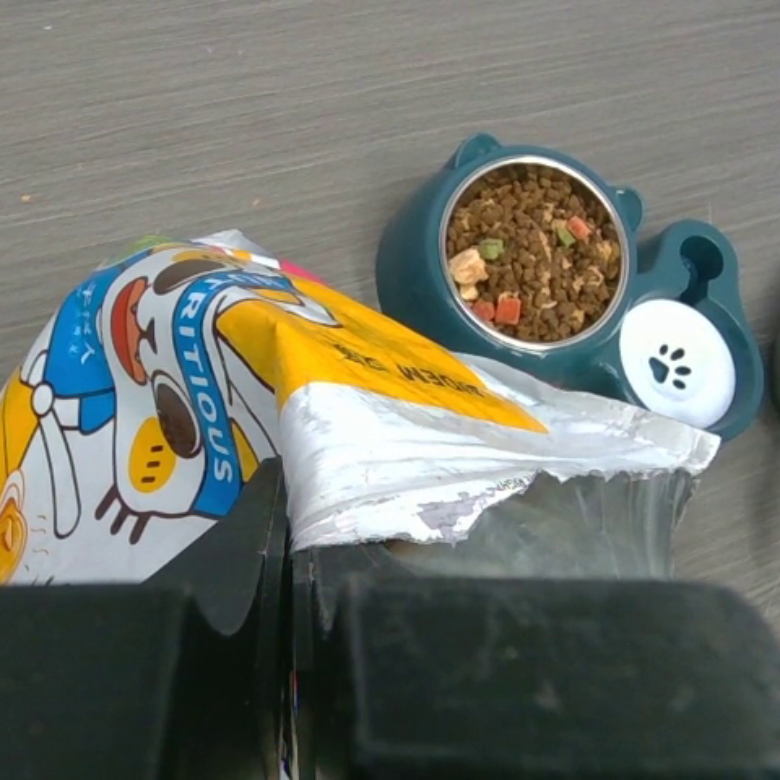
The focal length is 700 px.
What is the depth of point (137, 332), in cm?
19.8
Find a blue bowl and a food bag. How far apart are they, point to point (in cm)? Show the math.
Blue bowl: at (681, 267), depth: about 46.8 cm
Food bag: at (207, 366), depth: about 17.3 cm
Difference across the image: about 28.9 cm
Depth difference = 46.8 - 17.3 = 29.5 cm
Straight-line distance = sqrt(difference across the image^2 + depth difference^2) = sqrt(28.9^2 + 29.5^2) = 41.3 cm
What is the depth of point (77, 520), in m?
0.196
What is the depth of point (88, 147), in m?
0.457
